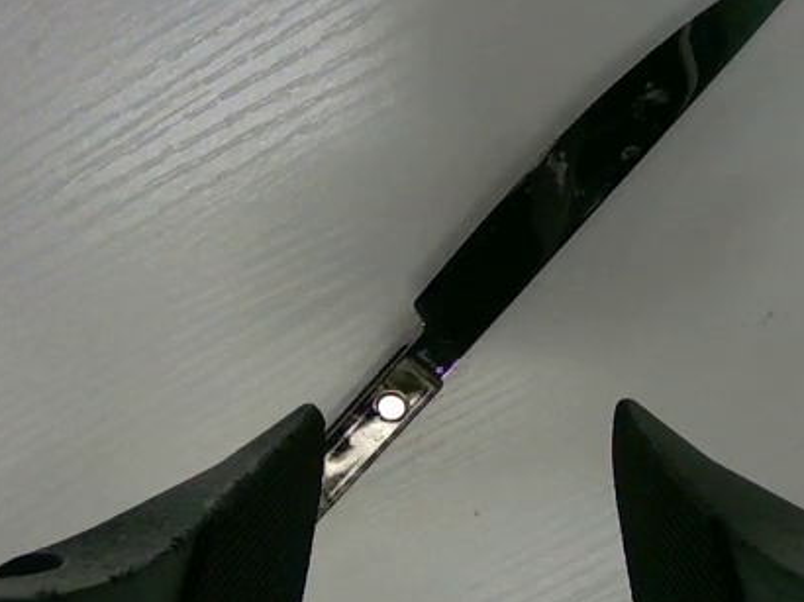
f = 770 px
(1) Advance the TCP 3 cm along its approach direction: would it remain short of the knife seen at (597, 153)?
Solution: Yes
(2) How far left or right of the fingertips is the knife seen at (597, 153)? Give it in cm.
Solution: Right by 2.9 cm
